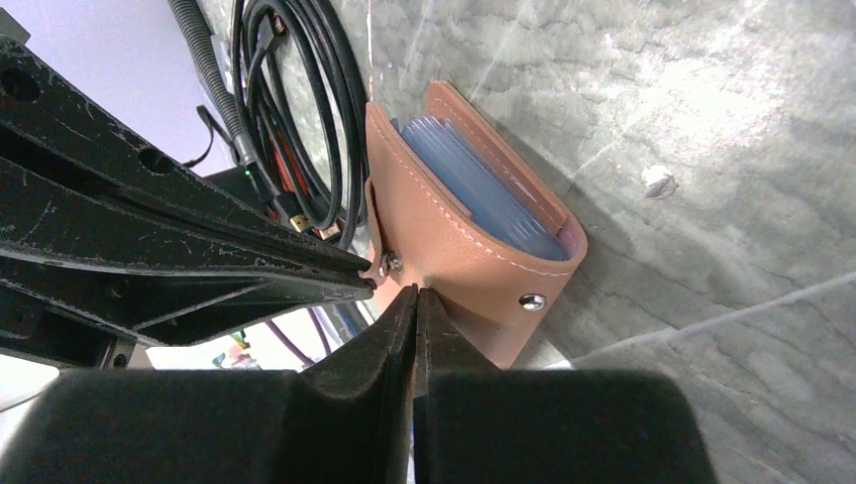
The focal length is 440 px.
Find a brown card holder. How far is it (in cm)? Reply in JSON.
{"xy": [483, 274], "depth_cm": 11.0}
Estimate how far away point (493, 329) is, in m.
0.122
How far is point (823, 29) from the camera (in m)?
0.056
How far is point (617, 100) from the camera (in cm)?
8.4
